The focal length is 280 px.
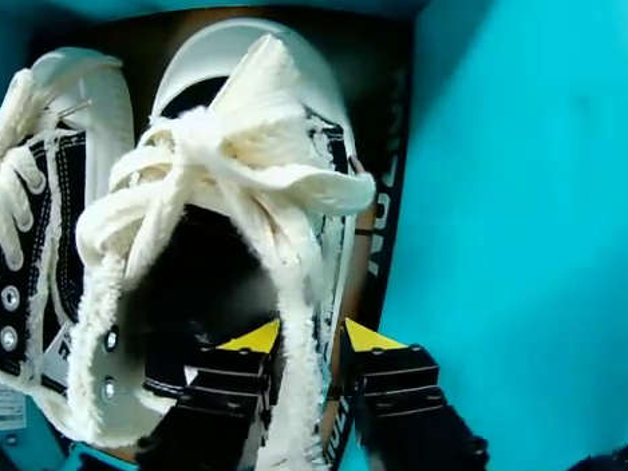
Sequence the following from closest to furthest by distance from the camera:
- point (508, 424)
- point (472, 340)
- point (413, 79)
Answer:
point (508, 424) → point (472, 340) → point (413, 79)

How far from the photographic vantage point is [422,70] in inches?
4.89

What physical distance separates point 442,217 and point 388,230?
0.05 meters

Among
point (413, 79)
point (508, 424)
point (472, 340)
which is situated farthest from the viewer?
point (413, 79)

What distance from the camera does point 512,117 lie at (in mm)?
66

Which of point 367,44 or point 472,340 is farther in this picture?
point 367,44

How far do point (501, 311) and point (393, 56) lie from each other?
0.490ft

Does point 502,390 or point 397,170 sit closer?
point 502,390

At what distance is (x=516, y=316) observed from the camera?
6.2 cm

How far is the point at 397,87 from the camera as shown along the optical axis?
144 mm

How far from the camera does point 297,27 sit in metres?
0.14

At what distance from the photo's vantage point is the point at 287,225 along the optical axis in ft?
0.28

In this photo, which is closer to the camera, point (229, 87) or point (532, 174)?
point (532, 174)

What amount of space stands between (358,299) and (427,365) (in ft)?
0.28

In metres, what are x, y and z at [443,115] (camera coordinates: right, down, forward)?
(0.058, -0.052, 0.107)

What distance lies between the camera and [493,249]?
0.07 meters

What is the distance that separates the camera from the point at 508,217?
70 mm

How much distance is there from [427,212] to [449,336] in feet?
0.18

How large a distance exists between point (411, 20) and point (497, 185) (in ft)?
0.43

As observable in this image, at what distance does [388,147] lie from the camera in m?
0.15

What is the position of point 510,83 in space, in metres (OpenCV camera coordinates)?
(0.064, -0.048, 0.065)

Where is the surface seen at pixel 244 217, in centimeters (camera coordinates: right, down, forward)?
(-2.1, -0.5, 8.3)

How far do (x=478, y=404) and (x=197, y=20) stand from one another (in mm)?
242
